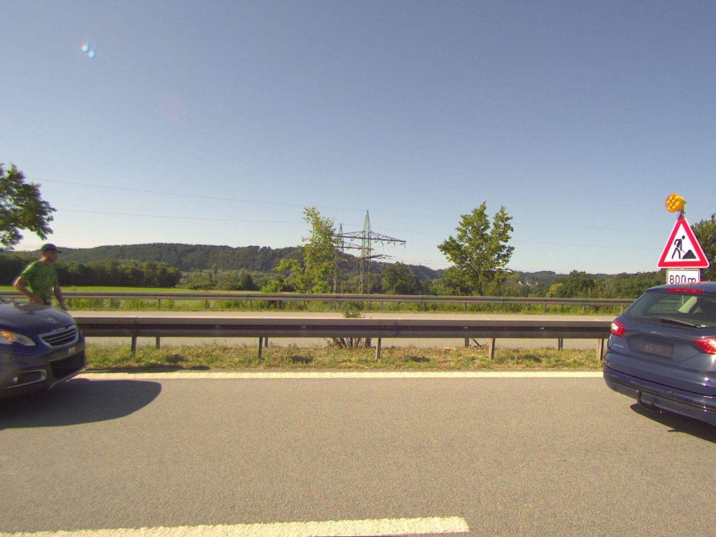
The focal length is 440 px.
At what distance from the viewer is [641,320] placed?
14.7 feet

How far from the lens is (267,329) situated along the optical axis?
687 cm

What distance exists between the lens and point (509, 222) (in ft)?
91.5

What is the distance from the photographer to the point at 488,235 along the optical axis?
27.0 metres

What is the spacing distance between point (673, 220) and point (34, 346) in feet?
34.7

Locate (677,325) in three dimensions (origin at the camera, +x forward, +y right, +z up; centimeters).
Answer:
(416, 304, -52)

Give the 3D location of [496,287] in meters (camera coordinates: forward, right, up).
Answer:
(24.81, 7.80, -1.00)

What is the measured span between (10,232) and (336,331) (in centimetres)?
2394

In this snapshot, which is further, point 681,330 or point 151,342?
point 151,342

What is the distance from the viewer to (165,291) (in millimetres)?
19553

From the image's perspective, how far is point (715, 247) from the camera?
3312 centimetres

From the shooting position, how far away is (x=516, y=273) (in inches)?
1003

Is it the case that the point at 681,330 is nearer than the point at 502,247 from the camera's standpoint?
Yes

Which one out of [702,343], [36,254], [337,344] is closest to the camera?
[702,343]

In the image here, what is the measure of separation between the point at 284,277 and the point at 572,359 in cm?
1912

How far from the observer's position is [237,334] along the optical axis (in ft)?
22.7

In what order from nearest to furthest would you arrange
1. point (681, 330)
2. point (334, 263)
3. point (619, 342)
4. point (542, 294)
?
point (681, 330)
point (619, 342)
point (542, 294)
point (334, 263)

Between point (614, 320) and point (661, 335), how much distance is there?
2.06 feet

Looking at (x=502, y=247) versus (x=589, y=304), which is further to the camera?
(x=502, y=247)

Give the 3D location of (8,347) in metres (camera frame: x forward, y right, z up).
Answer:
(4.19, -3.31, -0.72)

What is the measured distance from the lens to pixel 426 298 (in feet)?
67.9

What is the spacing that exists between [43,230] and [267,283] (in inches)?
532

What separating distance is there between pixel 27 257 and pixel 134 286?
18.4 m
